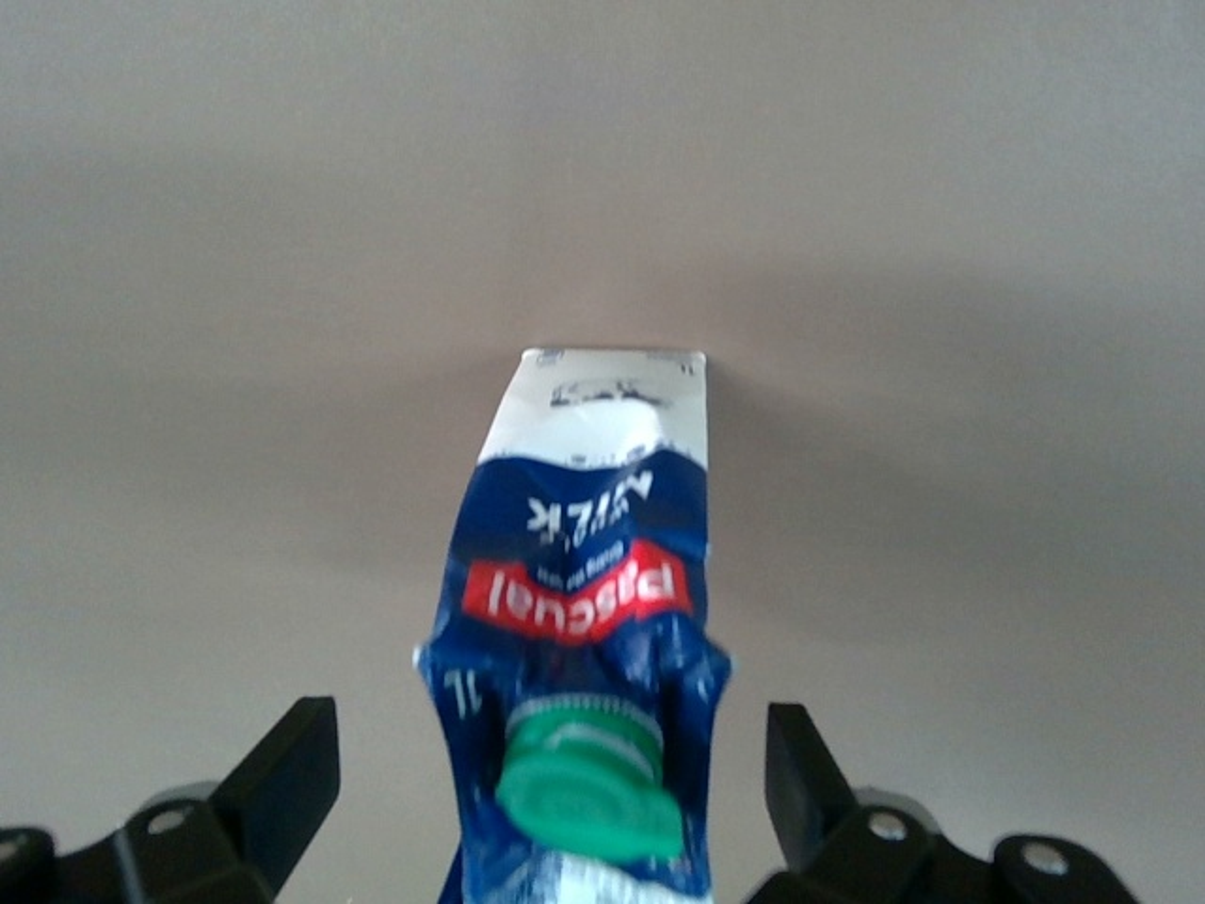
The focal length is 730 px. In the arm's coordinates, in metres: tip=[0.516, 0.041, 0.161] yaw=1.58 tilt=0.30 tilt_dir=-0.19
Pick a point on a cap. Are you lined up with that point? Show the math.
Cap: pixel (586, 774)
Where the gripper would land: (559, 720)
Gap right in the picture ≈ 0.009 m
Gap up in the picture ≈ 0.018 m, after correcting for the viewing angle (in raw pixels, the point is below the landing spot)
Picture right, in the arm's axes = (cos(yaw), sin(yaw)) = (cos(1.58), sin(1.58)) = (-0.009, 1.000)
Picture up, in the arm's axes = (-sin(yaw), cos(yaw)) = (-1.000, -0.009)
Move = gap right × picture right + gap up × picture up = 0.009 × (-0.009, 1.000) + 0.018 × (-1.000, -0.009) = (-0.018, 0.009) m
New position = tip + move = (0.516, 0.041) + (-0.018, 0.009) = (0.498, 0.050) m
Length of the move = √((-0.018)² + 0.009²) = 0.02012 m
Lined up (within 0.02 m)? 0.02012 ≥ 0.02, so no
